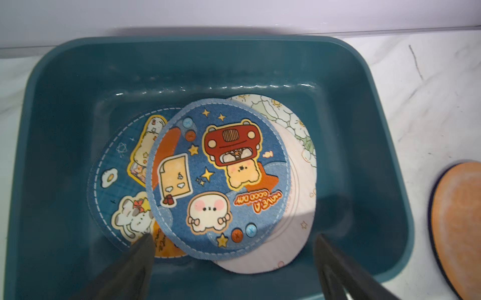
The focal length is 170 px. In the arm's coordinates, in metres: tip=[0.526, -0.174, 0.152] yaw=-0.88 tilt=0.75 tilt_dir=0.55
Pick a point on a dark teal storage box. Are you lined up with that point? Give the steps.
Dark teal storage box: at (101, 79)
Spot straight below the gripper: (226, 220)
Error right in the image: about -0.147 m
Error up in the image: about 0.146 m
Image right, in the arm's axes = (cos(yaw), sin(yaw)) = (cos(-0.88), sin(-0.88)) = (0.637, -0.771)
Image up, in the arm's axes = (-sin(yaw), cos(yaw)) = (0.771, 0.637)
Move = error right * image right + error up * image up = -0.147 * (0.637, -0.771) + 0.146 * (0.771, 0.637) = (0.019, 0.206) m
Goal = tip + move = (0.526, -0.174) + (0.019, 0.206) = (0.545, 0.032) m
Distance to move = sqrt(0.019^2 + 0.206^2) = 0.207 m
Lined up (within 0.02 m)? 0.207 >= 0.02, so no
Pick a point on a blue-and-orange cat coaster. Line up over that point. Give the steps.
Blue-and-orange cat coaster: at (218, 190)
Spot straight below the gripper: (226, 220)
Error right in the image: about -0.010 m
Error up in the image: about 0.032 m
Image right, in the arm's axes = (cos(yaw), sin(yaw)) = (cos(-0.88), sin(-0.88)) = (0.637, -0.771)
Image up, in the arm's axes = (-sin(yaw), cos(yaw)) = (0.771, 0.637)
Move = error right * image right + error up * image up = -0.010 * (0.637, -0.771) + 0.032 * (0.771, 0.637) = (0.018, 0.028) m
Goal = tip + move = (0.526, -0.174) + (0.018, 0.028) = (0.544, -0.146) m
Distance to move = sqrt(0.018^2 + 0.028^2) = 0.033 m
Lined up to begin with (within 0.02 m)? 0.033 >= 0.02, so no
